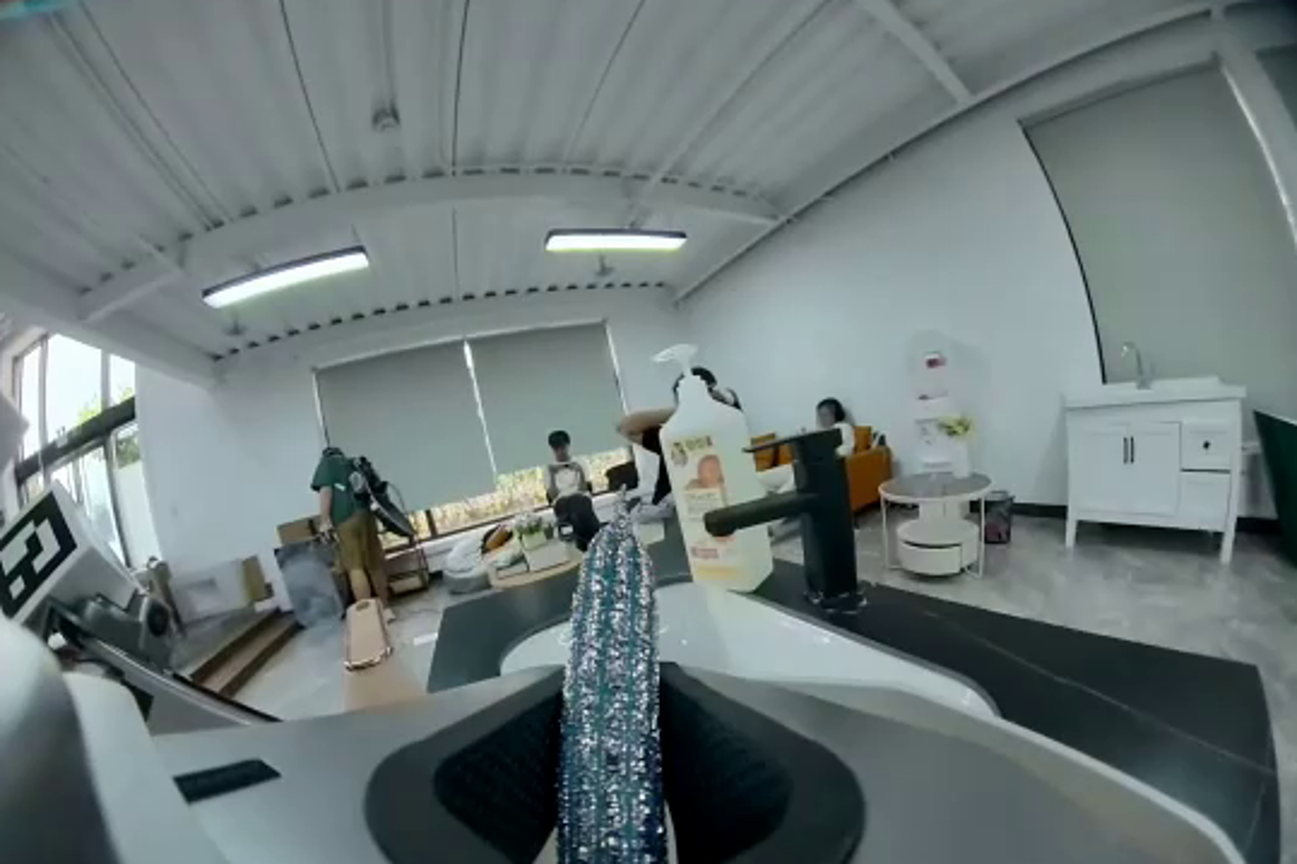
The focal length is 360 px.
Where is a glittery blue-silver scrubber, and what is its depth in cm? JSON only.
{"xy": [597, 735], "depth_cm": 7.2}
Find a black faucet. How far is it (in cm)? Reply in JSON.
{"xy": [821, 499], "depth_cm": 32.9}
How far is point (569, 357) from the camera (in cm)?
388.7
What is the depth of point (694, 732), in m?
0.07
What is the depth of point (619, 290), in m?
4.00
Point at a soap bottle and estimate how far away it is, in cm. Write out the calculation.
Position in the image: (703, 444)
Endpoints: (682, 344), (741, 590)
Size in the image = √((741 − 682)² + (590 − 344)²) = 253 px
Physical size ≈ 30.8 cm
Distance = focal length × physical size / size in the image = 360 × 30.8 / 253 = 43.8 cm
